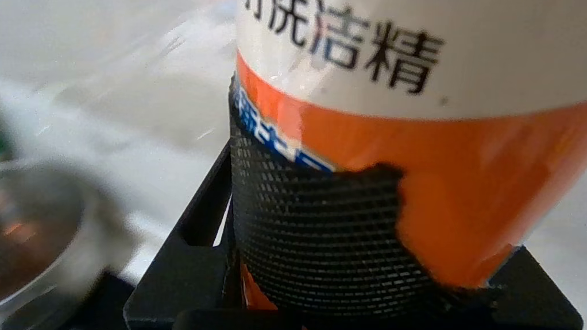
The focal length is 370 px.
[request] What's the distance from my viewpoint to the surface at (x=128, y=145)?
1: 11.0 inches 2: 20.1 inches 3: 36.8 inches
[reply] 2
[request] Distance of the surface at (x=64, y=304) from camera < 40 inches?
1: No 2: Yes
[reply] 2
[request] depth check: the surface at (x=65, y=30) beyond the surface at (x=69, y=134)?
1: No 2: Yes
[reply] 1
